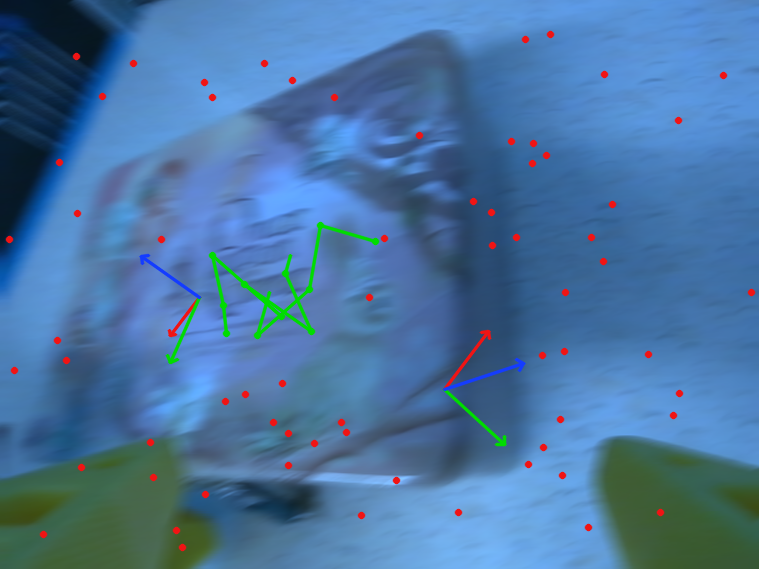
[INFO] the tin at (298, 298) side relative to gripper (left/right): left
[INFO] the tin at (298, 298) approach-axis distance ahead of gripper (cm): 9
